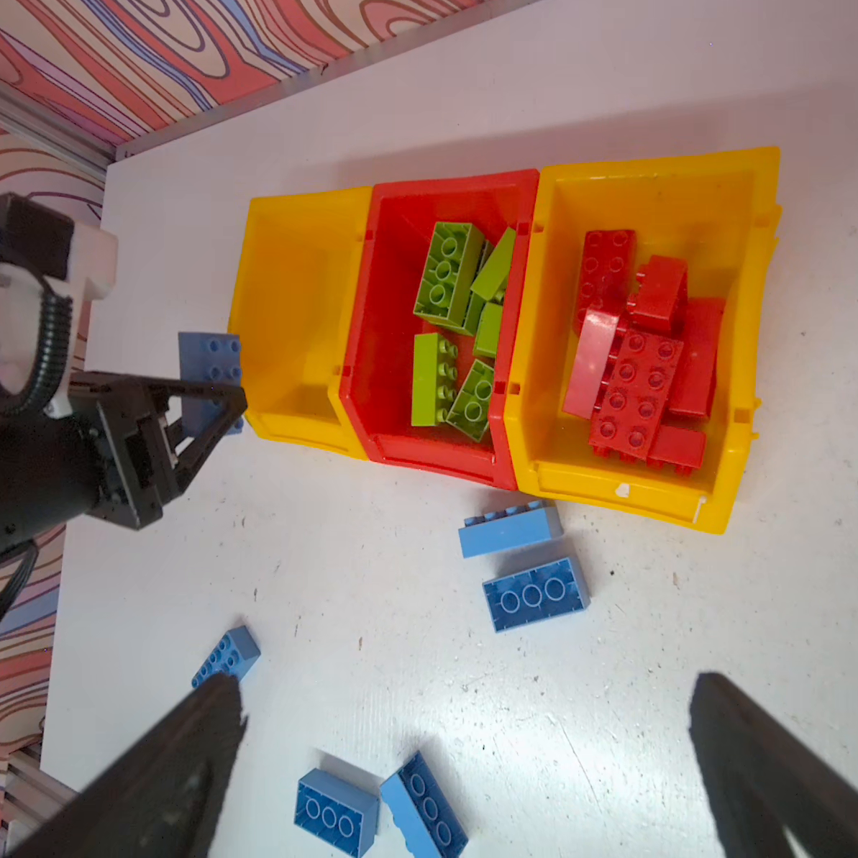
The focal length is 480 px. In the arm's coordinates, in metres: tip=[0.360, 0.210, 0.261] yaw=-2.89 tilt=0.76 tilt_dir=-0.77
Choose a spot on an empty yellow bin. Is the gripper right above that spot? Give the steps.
Empty yellow bin: at (304, 201)
Where the gripper would land: (625, 565)
Error right in the picture ≈ -0.204 m
Error up in the picture ≈ 0.250 m
Picture right, in the arm's axes = (cos(yaw), sin(yaw)) = (cos(-2.89), sin(-2.89)) = (-0.969, -0.249)
Picture up, in the arm's axes = (-sin(yaw), cos(yaw)) = (0.249, -0.969)
Move = error right × picture right + error up × picture up = -0.204 × (-0.969, -0.249) + 0.250 × (0.249, -0.969) = (0.260, -0.191) m
Goal = tip + move = (0.360, 0.210) + (0.260, -0.191) = (0.620, 0.019) m
Length of the move = √(0.260² + (-0.191)²) = 0.323 m
Lined up (within 0.02 m)? 0.323 ≥ 0.02, so no
